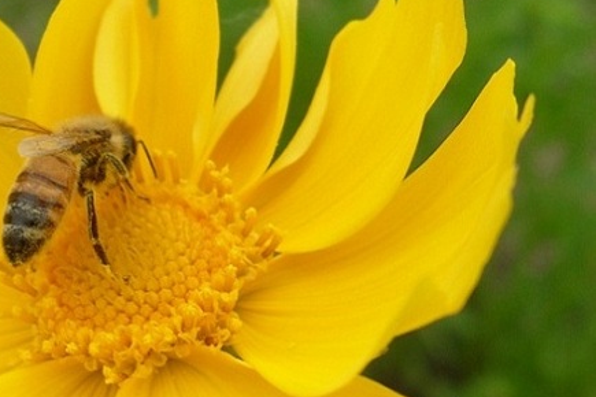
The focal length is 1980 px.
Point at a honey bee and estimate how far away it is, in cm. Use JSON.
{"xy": [60, 174], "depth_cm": 13.8}
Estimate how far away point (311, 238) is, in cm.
13.0
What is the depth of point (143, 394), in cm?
13.1
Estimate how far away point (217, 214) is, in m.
0.136
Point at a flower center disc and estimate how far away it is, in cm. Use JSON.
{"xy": [144, 274], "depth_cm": 13.5}
